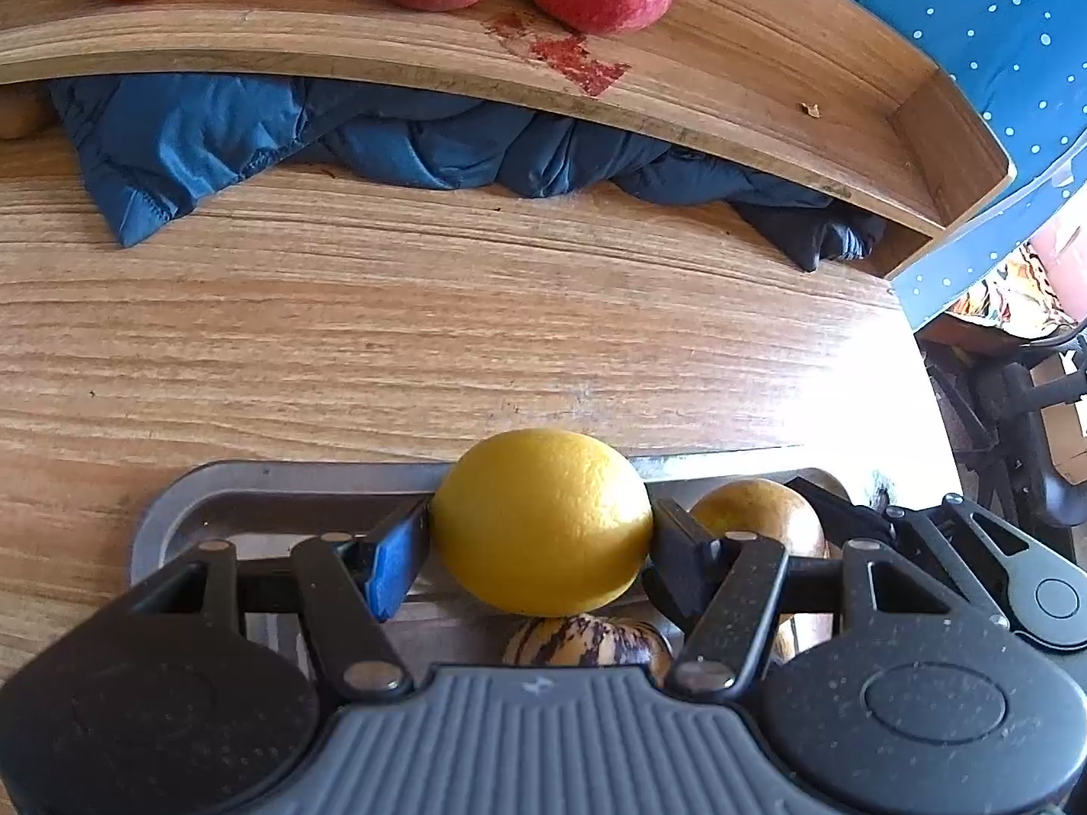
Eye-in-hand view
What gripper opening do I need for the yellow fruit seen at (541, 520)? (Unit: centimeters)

5.5cm

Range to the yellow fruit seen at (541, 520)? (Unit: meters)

Roughly 0.124m.

